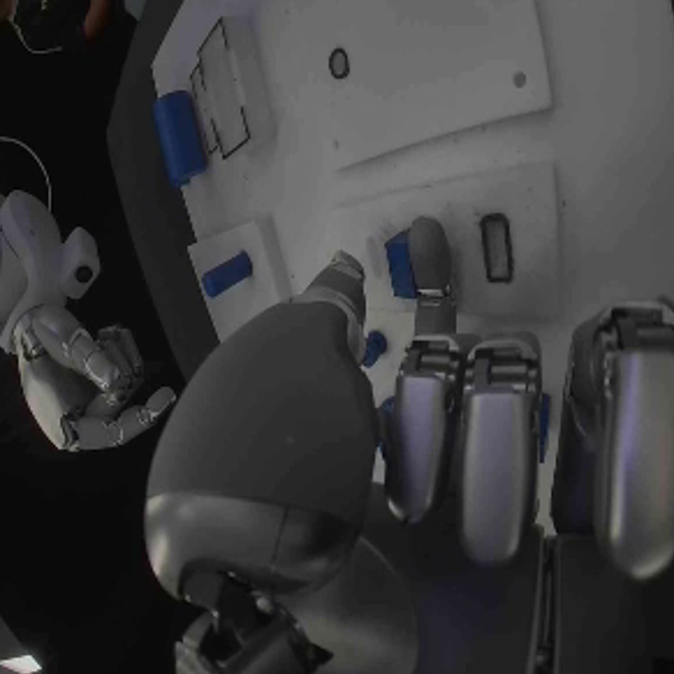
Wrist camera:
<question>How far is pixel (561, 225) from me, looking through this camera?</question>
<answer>That's 10.0 cm.</answer>
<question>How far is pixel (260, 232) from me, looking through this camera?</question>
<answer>That's 21.5 cm.</answer>
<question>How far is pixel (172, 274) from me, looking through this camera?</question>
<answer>That's 44.6 cm.</answer>
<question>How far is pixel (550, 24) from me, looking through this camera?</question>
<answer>That's 7.2 cm.</answer>
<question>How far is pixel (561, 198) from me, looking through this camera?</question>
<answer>That's 9.6 cm.</answer>
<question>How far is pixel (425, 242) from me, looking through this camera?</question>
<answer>That's 11.9 cm.</answer>
